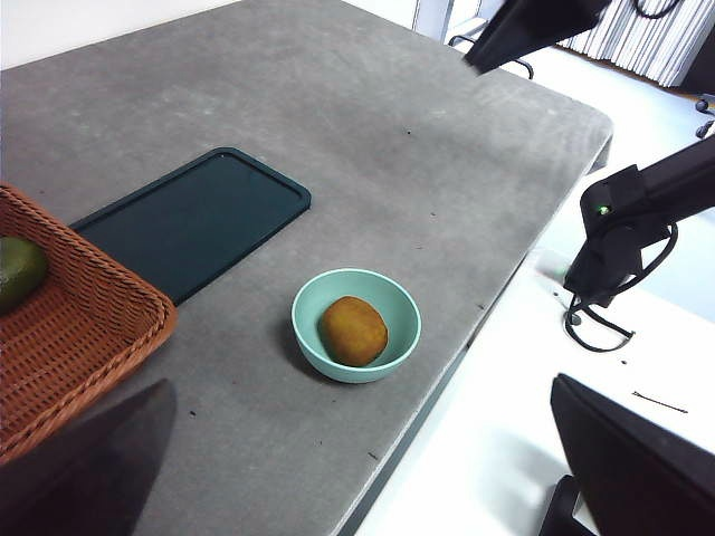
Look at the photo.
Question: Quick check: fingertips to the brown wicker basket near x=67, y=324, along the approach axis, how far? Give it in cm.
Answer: about 31.2 centimeters

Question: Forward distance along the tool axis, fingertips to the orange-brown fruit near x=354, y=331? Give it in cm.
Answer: about 31.2 centimeters

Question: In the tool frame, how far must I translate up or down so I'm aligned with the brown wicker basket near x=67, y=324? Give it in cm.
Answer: down 13.9 centimeters

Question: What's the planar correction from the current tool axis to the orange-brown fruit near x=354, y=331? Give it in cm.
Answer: left 1.2 centimeters, down 14.6 centimeters

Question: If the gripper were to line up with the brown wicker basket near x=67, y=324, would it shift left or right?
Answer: left

